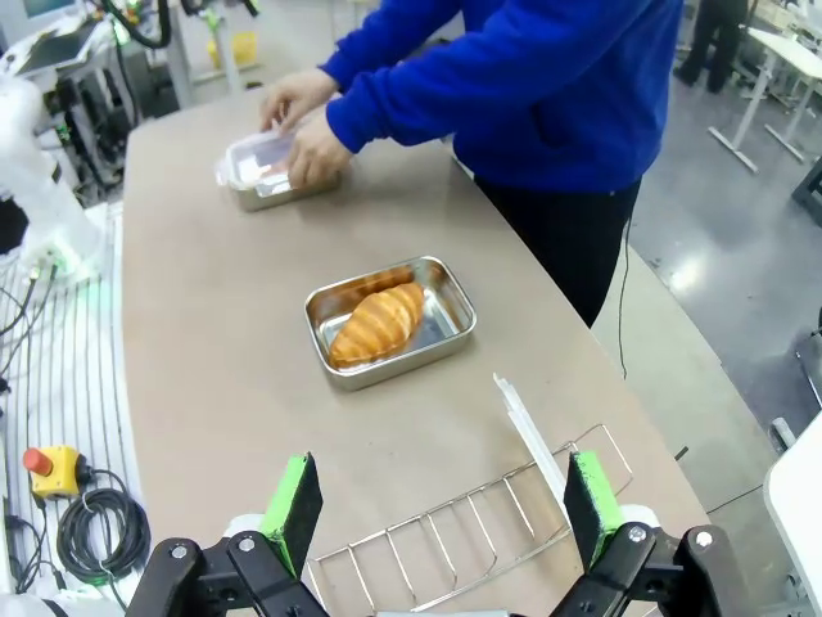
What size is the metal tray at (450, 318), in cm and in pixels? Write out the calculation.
Actual size ≈ 19.2 cm
Edges: (316, 347), (463, 293)
Apparent size = √((463 - 316)² + (347 - 293)²) = 157 px
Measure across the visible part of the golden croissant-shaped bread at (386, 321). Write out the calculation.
Actual size ≈ 11.0 cm
Edges: (335, 338), (421, 311)
Apparent size = √((421 - 335)² + (338 - 311)²) = 90 px
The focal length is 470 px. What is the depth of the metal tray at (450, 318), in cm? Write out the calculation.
Distance from the camera = focal length × actual size / apparent size = 470 × 19.2 / 157 = 57.5 cm
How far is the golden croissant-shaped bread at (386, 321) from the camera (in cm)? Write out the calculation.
Distance from the camera = focal length × actual size / apparent size = 470 × 11.0 / 90 = 57.4 cm
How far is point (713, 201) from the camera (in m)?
2.169
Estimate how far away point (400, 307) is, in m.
0.558
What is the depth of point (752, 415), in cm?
143.6
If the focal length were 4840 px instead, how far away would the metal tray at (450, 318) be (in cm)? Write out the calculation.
Distance from the camera = focal length × actual size / apparent size = 4840 × 19.2 / 157 = 591.9 cm
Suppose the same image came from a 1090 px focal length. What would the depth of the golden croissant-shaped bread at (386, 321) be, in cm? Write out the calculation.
Distance from the camera = focal length × actual size / apparent size = 1090 × 11.0 / 90 = 133.2 cm
